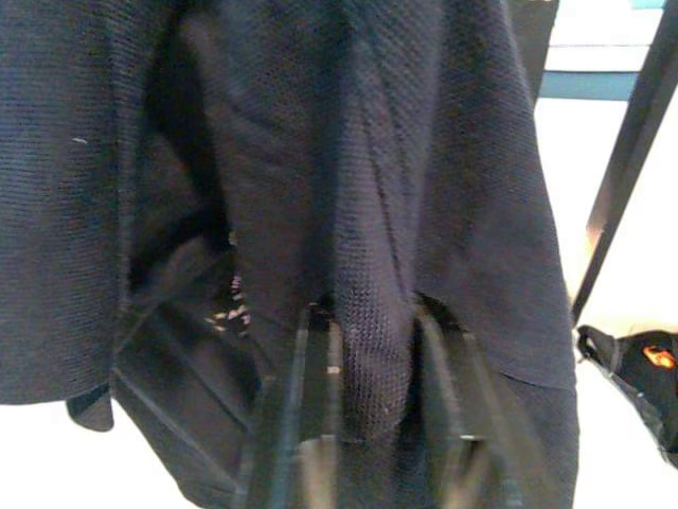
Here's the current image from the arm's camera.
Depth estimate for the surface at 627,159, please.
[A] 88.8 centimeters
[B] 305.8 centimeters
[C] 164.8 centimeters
[A] 88.8 centimeters
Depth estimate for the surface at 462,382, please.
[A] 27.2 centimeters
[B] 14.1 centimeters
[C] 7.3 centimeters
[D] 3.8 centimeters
[C] 7.3 centimeters
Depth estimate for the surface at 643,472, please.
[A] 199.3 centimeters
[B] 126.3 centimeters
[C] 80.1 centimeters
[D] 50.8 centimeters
[C] 80.1 centimeters
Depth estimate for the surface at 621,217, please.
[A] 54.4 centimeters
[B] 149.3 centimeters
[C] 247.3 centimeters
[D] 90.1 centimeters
[D] 90.1 centimeters
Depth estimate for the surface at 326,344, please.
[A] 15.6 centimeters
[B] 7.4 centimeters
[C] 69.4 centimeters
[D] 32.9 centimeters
[B] 7.4 centimeters
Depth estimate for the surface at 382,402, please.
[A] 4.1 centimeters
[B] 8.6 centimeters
[B] 8.6 centimeters
